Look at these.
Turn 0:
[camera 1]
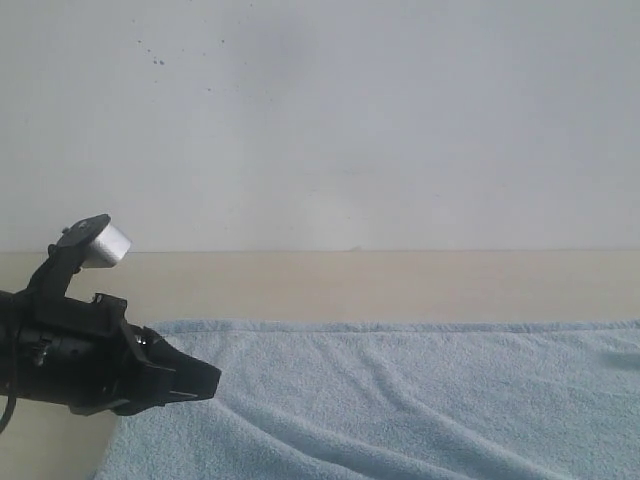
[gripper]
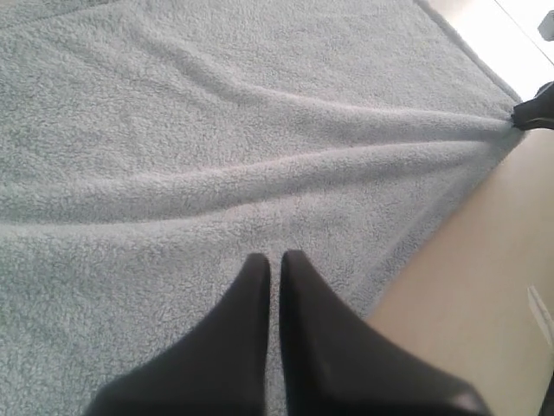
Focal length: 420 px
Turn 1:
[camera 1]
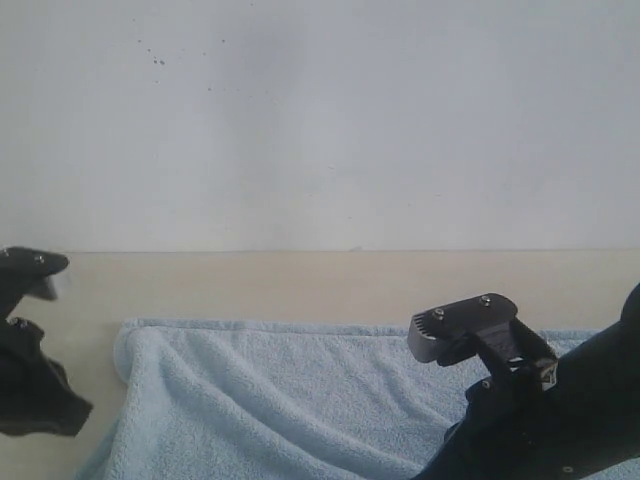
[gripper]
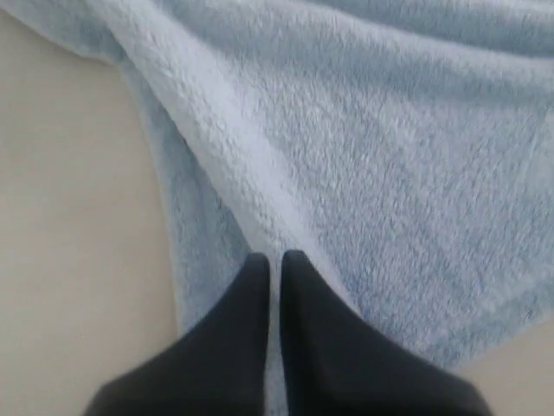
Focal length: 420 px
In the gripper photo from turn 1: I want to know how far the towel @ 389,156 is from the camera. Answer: ~22.5 cm.
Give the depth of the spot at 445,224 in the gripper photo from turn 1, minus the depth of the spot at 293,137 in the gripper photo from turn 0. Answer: -13.7 cm.
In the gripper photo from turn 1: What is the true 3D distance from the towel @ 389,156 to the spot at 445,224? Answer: ~4.6 cm.
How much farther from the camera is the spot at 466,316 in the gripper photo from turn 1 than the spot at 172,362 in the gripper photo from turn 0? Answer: 15.6 cm.
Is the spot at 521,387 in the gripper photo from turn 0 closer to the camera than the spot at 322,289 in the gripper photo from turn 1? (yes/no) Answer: No.
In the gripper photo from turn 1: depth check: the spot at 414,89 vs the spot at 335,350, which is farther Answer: The spot at 414,89.
